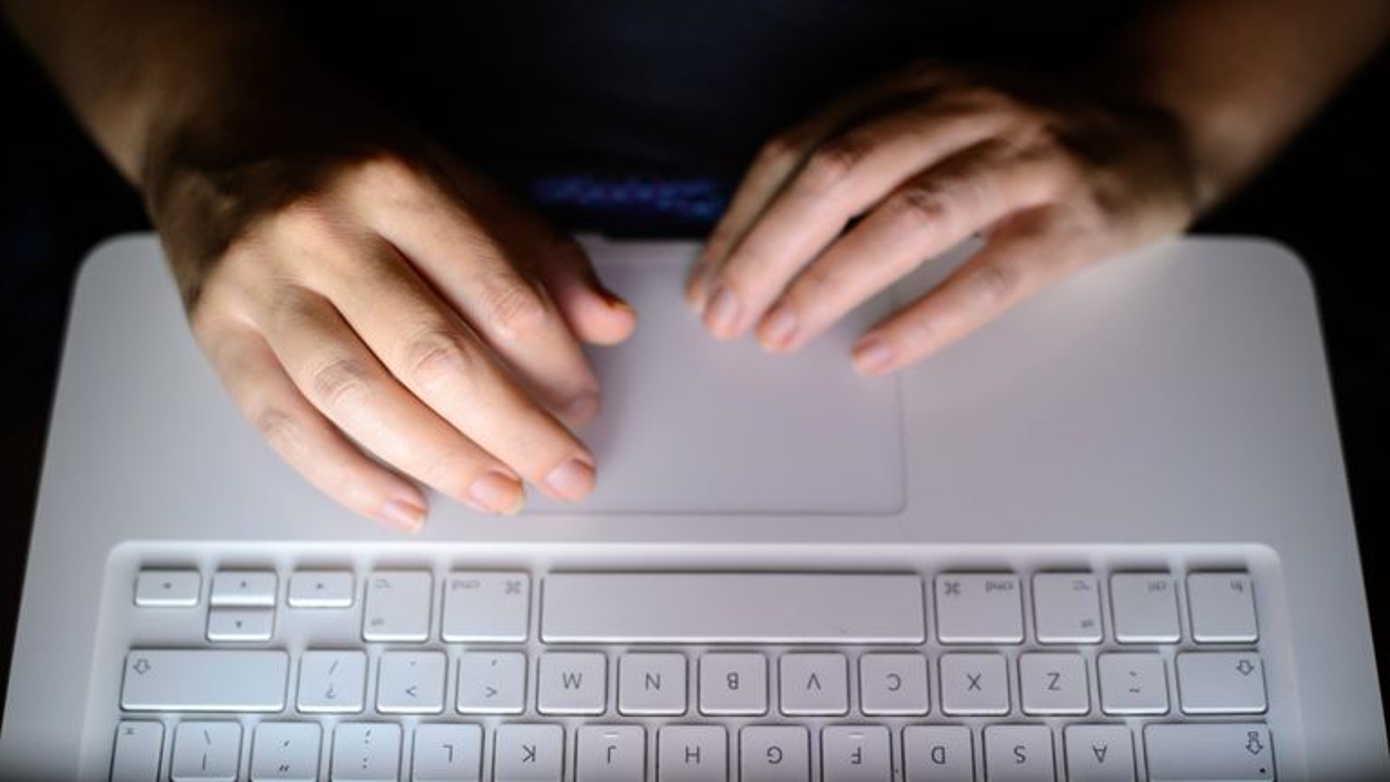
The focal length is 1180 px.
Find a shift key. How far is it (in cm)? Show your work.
Pixel: (205, 681)
Edge pixels: (122, 685), (285, 679)
Apparent size = sqrt((285 - 122)^2 + (685 - 679)^2) = 163 px
Physical size ≈ 3.9 cm
Distance = focal length * physical size / apparent size = 1180 * 3.9 / 163 = 28.2 cm
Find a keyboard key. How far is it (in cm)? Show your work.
Pixel: (730, 607)
Edge pixels: (542, 610), (922, 607)
Apparent size = sqrt((922 - 542)^2 + (610 - 607)^2) = 380 px
Physical size ≈ 9.2 cm
Distance = focal length * physical size / apparent size = 1180 * 9.2 / 380 = 28.6 cm
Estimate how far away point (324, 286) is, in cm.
27.5
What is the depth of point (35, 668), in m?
0.28
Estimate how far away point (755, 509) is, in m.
0.29
